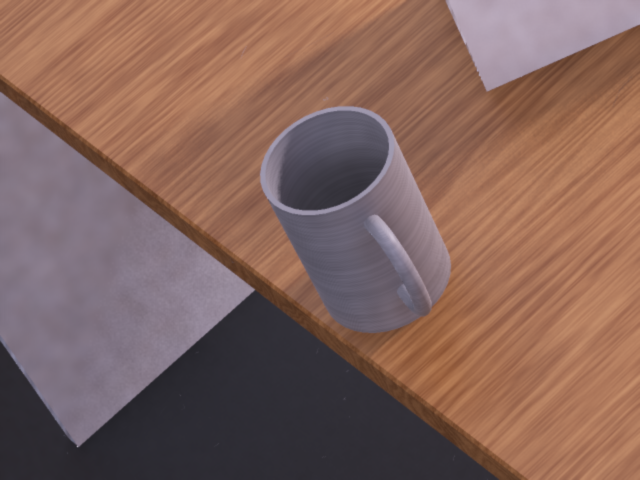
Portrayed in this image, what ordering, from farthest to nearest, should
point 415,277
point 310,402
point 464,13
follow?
point 310,402
point 464,13
point 415,277

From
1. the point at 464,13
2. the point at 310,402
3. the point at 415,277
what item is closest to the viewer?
the point at 415,277

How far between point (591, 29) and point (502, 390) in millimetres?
256

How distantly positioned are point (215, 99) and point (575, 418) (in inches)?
14.69

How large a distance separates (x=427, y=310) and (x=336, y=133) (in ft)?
0.38

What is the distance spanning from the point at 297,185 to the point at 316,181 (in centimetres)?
1.5

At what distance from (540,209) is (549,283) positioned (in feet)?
0.18

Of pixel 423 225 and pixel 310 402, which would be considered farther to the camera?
pixel 310 402

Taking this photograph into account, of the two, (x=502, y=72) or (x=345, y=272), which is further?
(x=502, y=72)

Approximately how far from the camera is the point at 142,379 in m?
2.74

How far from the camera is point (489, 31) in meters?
1.52

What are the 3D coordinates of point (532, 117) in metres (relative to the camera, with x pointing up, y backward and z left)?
(0.073, -1.527, -0.127)

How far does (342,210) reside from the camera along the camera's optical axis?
1.38m

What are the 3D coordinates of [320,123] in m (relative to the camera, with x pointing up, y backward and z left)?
(0.065, -1.437, 0.000)

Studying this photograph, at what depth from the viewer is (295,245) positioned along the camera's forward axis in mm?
1426

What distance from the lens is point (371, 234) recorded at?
1.39 meters

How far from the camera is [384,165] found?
4.778 feet

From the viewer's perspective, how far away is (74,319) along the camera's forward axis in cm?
263.5

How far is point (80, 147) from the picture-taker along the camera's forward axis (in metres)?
1.67

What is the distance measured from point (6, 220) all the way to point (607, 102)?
1.11 metres

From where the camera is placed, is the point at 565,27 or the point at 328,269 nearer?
the point at 328,269

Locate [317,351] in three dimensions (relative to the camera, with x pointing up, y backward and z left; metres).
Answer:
(-0.117, -2.698, 0.003)

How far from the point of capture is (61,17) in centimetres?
173.0
